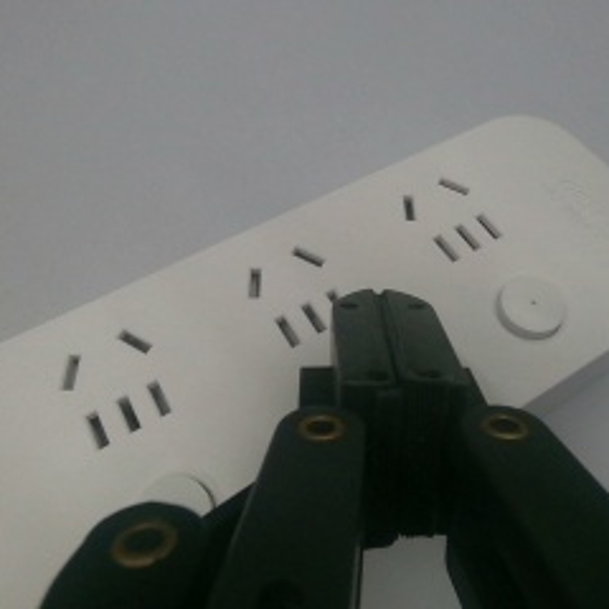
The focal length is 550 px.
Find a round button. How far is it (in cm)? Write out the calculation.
Position in the image: (531, 310)
Endpoints: (498, 308), (564, 308)
Apparent size = 564 - 498 = 66 px
Real size ~ 1.4 cm
Depth = focal length * real size / apparent size = 550 * 1.4 / 66 = 11.7 cm
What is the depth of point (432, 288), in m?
0.122
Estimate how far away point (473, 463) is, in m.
0.066
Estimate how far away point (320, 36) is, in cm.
21.6
